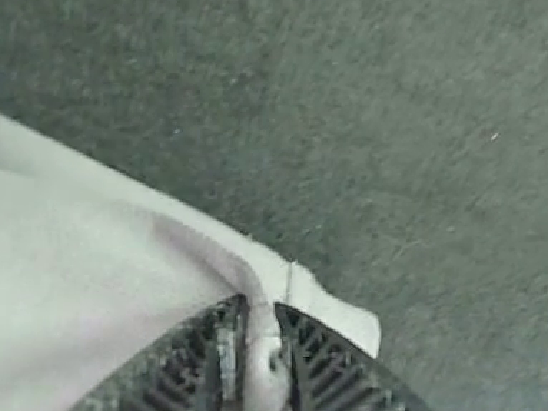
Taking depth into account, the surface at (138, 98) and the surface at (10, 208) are 4.7 cm apart.
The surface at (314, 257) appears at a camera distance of 19.0 cm.
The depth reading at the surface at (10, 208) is 15.3 cm.
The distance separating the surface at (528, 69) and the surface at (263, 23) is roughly 7.9 cm.
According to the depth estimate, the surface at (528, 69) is 19.2 cm from the camera.
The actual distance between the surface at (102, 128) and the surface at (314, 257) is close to 7.0 cm.
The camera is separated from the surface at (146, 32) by 17.9 cm.
